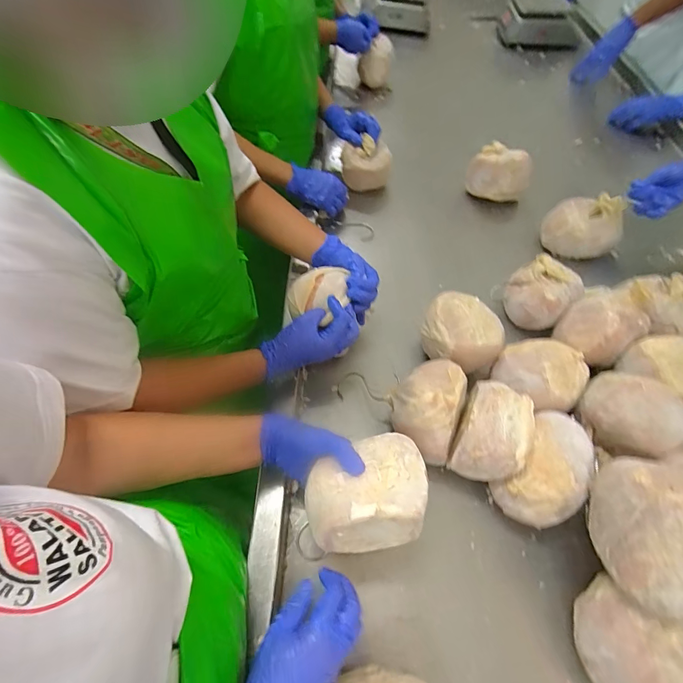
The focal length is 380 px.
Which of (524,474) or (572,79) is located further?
(572,79)

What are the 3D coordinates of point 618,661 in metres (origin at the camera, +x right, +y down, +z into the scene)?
(0.286, 0.330, 0.389)

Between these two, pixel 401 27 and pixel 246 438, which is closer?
pixel 246 438

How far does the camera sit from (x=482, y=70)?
4.555 ft

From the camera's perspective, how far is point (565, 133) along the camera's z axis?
1.341 m

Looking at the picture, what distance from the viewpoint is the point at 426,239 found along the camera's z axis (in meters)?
0.885

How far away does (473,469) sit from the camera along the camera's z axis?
494 millimetres

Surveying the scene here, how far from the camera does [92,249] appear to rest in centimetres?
31.8

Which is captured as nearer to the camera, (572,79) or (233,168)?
(233,168)

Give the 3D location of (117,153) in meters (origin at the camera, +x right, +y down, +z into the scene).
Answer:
(-0.210, -0.176, 0.352)

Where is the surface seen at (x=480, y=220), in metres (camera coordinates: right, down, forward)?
(0.337, -0.292, 0.911)

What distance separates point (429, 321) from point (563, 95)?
1205 millimetres

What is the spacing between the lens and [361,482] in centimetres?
39.4

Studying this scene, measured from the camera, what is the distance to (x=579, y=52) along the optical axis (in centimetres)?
131.5

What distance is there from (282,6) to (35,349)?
2.057 feet

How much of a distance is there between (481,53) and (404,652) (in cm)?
178.4

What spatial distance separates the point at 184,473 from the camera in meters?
0.395

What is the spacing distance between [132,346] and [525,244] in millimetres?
827

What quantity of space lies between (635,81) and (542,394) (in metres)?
1.318

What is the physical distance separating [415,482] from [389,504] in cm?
3.7

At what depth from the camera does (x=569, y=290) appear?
658 mm

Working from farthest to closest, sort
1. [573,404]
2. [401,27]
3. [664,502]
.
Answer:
1. [401,27]
2. [573,404]
3. [664,502]

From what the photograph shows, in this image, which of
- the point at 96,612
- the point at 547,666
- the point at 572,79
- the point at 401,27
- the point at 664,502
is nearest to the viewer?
the point at 96,612
